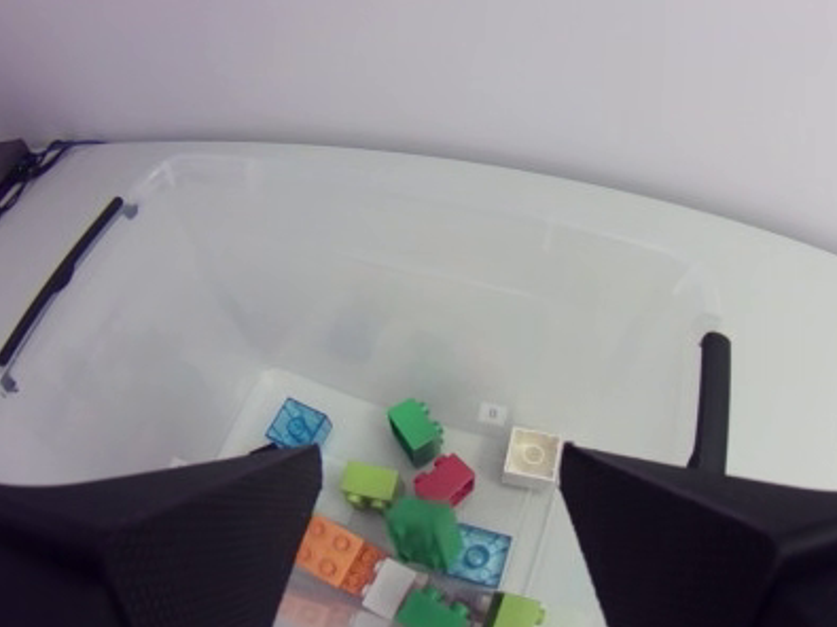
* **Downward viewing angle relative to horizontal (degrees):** 54
